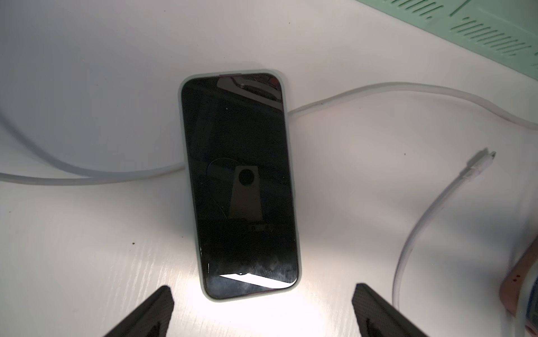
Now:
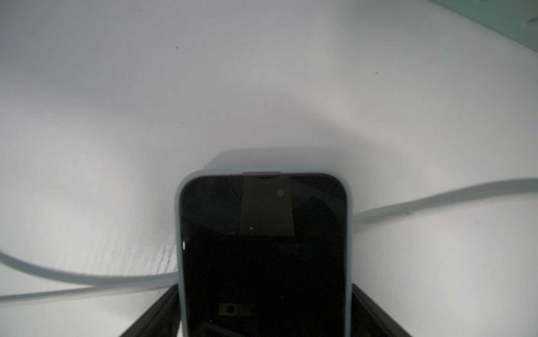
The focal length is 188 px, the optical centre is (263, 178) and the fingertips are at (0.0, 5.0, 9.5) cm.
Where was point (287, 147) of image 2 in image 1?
[242, 68]
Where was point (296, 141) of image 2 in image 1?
[247, 65]
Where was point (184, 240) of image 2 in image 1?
[185, 115]
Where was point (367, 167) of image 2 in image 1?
[292, 79]
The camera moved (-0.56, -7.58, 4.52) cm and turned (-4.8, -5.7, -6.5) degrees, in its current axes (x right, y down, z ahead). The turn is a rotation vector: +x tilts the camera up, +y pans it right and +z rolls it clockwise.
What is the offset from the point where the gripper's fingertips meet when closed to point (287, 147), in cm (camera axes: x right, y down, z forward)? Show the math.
Match in image 1: (242, 68)
Lens distortion: small, but non-square pixels can throw off triangulation
Estimated depth ≈ 9.1 cm
Right of the camera = (x - centre x) · depth / focal length = (287 - 263) · 9.1 / 188 = 1.2 cm
Down from the camera = (y - centre y) · depth / focal length = (147 - 178) · 9.1 / 188 = -1.5 cm
From the fingertips = (right, down, depth) - fingertips = (1.2, -1.5, 9.1) - (0.0, 5.0, 9.5) = (1.2, -6.5, -0.4) cm
Between the fingers? no
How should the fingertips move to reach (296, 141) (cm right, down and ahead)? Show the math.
Match in image 1: (247, 65)
Lens distortion: small, but non-square pixels can throw off triangulation
Estimated depth ≈ 9.0 cm
Right of the camera ≈ 1.6 cm
Down from the camera ≈ -1.6 cm
From the fingertips = (right, down, depth) - fingertips = (1.6, -1.6, 9.0) - (0.0, 5.0, 9.5) = (1.6, -6.6, -0.5) cm
Between the fingers? no
